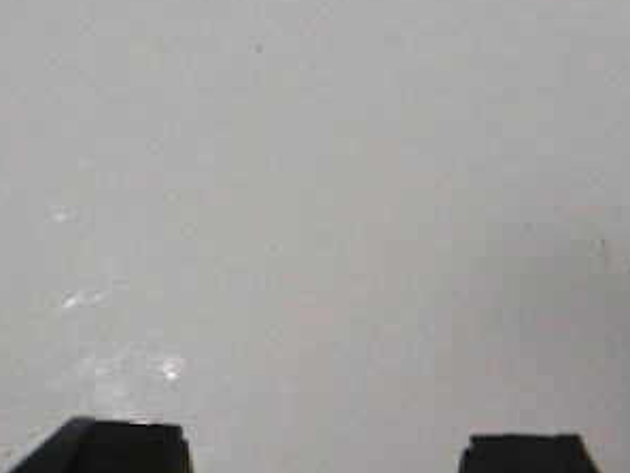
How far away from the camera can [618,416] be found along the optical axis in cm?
42.5

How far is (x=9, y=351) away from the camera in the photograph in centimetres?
45.6

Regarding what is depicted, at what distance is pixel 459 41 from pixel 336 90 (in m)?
0.076

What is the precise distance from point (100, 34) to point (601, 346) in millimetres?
320

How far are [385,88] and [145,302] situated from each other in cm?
17.5

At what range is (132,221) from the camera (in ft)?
1.638

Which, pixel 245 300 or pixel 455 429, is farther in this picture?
pixel 245 300

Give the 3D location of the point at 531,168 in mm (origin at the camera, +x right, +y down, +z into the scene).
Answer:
(107, -33, 511)

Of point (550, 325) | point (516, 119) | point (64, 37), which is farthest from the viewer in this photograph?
point (64, 37)

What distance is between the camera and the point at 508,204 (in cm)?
49.7

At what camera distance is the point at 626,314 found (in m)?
0.455

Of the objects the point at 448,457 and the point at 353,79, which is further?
the point at 353,79

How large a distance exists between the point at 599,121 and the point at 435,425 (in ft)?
0.638

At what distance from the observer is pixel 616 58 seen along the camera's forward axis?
0.556 metres

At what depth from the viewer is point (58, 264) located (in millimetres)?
485

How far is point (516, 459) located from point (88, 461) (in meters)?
0.045

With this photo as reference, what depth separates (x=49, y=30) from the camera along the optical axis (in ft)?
1.925

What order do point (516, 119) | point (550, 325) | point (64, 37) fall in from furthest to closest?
point (64, 37), point (516, 119), point (550, 325)

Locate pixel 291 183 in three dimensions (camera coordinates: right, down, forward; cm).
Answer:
(-1.1, -2.6, 51.1)

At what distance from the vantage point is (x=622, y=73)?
54.9 cm

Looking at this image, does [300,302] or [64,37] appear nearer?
[300,302]

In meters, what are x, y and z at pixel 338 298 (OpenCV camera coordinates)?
(0.011, 0.028, 0.467)

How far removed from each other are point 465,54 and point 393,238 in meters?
0.133
